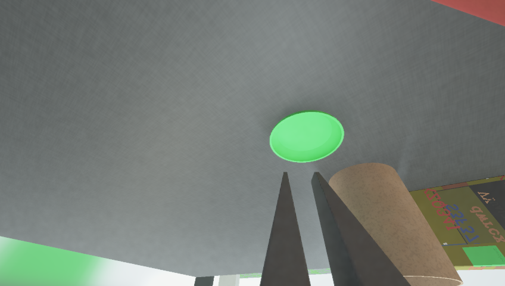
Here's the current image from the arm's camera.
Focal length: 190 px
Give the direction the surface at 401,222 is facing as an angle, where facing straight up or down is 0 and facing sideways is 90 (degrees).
around 88°

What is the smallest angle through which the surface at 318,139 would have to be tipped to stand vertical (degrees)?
around 90°

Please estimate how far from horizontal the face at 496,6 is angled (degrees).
around 89°

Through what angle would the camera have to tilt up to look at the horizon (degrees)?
around 43°

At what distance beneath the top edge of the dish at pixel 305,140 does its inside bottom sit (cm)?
around 0.9 cm

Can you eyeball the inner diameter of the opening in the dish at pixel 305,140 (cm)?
around 6.5 cm

